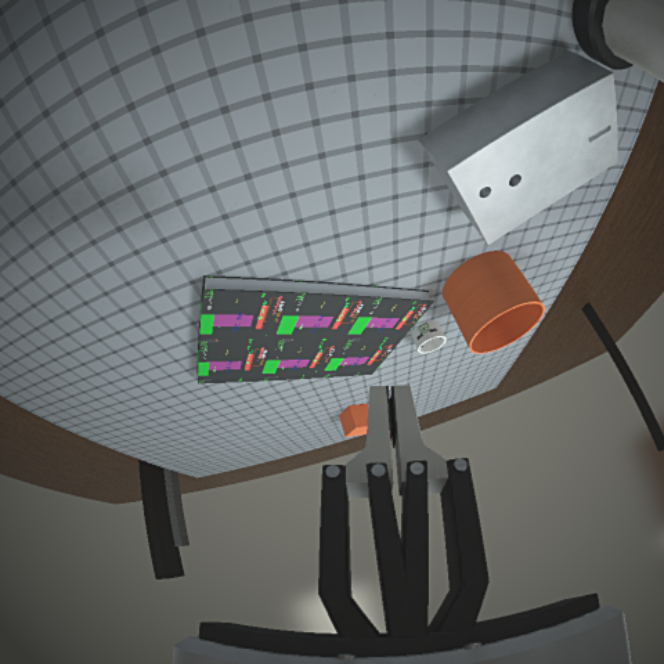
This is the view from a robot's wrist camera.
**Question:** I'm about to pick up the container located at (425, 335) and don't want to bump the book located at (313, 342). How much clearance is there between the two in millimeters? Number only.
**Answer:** 26

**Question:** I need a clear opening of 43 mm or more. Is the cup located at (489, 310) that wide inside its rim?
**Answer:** Yes.

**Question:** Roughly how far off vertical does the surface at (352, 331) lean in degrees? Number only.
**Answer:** 90

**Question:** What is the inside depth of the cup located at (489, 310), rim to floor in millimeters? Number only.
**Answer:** 72

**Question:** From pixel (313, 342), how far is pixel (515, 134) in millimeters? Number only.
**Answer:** 284

